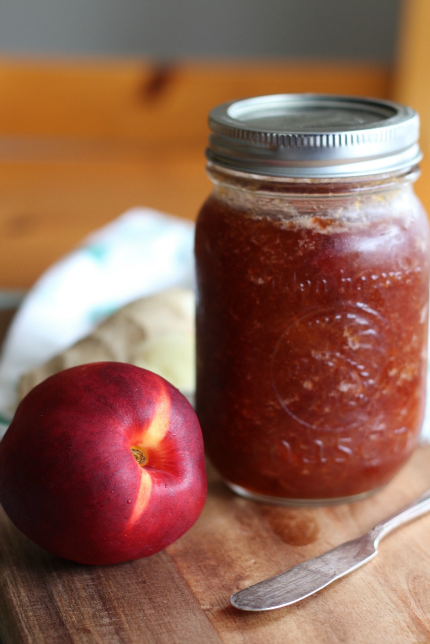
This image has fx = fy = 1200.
Determine whether the point at (177,330) is positioned farther from the camera than the point at (383,319). Answer: Yes.
Tell me how far into the scene the silver metal jar lid sits, measured from the camera. I need it in centimetres. Answer: Approx. 39.9 centimetres.
depth from camera for the point at (267,486)
I need it in centimetres. Answer: Approx. 44.7 centimetres.
The point at (311,174) — depth (centimetres)? Answer: Approx. 40.3 centimetres.
Could you work out the distance between the point at (177,330) and the silver metal jar lid at pixel (314,136) (centimetres)? Answer: Approx. 16.9 centimetres.
